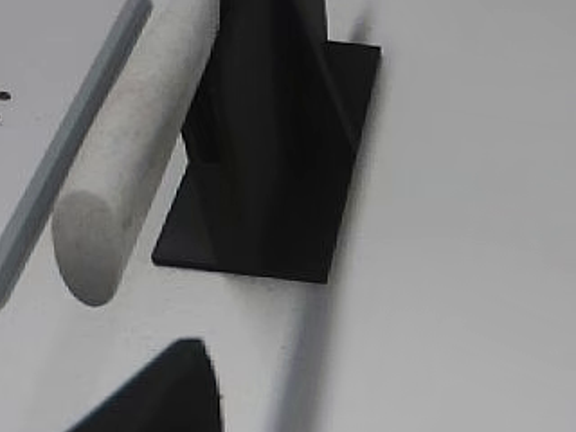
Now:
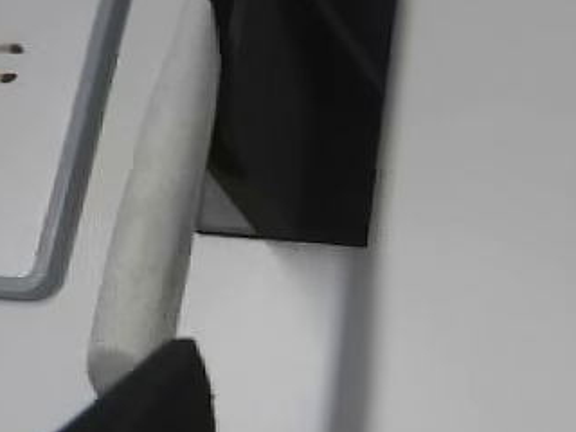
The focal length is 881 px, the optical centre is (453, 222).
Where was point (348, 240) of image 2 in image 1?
[308, 276]
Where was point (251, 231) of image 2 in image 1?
[211, 261]
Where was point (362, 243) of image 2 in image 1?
[323, 281]
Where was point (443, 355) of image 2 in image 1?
[400, 388]
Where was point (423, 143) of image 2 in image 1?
[391, 200]
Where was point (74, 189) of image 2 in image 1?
[36, 216]
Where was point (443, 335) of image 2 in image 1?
[401, 369]
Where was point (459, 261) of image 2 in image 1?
[421, 303]
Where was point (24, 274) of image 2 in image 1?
out of view
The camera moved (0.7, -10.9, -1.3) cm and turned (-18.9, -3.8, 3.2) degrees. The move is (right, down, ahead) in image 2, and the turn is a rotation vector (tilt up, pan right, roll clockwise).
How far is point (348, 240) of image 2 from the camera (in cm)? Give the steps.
Match in image 1: (308, 276)
Lens distortion: small
Without the rotation = (308, 276) rotated by (18.9, 3.8, -3.2) degrees = (359, -13)
Parallax in y = -13 − 240 = -253 px
Pixels from centre = -13 − 222 = -235 px
Depth = (focal length × move down − pixels from centre × move ahead) ÷ parallax = (881 × (-10.9) − (-235) × (-1.3)) ÷ (-253) = (-9602.9 − 305.5) ÷ (-253) = -9908.4 ÷ (-253) = 39.2 cm
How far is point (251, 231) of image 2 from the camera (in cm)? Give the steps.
Match in image 1: (211, 261)
Lens distortion: small
Without the rotation = (211, 261) rotated by (18.9, 3.8, -3.2) degrees = (260, -22)
Parallax in y = -22 − 231 = -253 px
Pixels from centre = -22 − 222 = -244 px
Depth = (focal length × move down − pixels from centre × move ahead) ÷ parallax = (881 × (-10.9) − (-244) × (-1.3)) ÷ (-253) = (-9602.9 − 317.2) ÷ (-253) = -9920.1 ÷ (-253) = 39.2 cm
